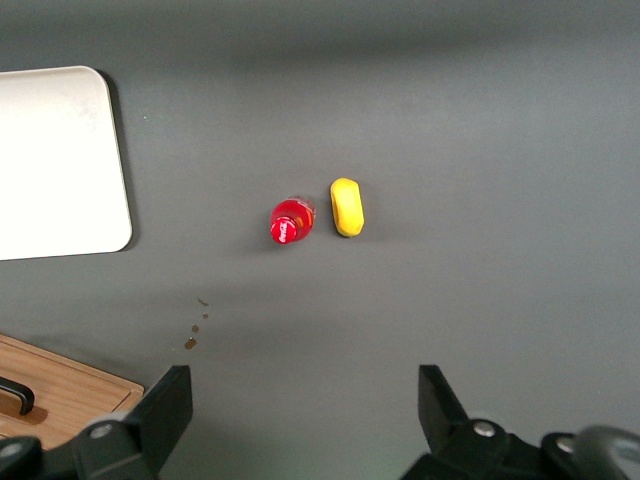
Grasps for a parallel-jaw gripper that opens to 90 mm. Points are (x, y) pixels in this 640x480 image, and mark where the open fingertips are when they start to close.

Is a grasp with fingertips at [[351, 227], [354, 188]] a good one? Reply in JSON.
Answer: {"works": false, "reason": "too_narrow"}

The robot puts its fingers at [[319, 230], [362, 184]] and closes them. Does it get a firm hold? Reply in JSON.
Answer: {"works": false, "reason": "slips"}

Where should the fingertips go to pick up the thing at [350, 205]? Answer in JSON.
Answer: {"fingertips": [[329, 180], [362, 232]]}

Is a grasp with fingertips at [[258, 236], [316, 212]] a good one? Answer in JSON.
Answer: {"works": true}

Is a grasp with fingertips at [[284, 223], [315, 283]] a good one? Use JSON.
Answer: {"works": false, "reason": "finger_hits_object"}

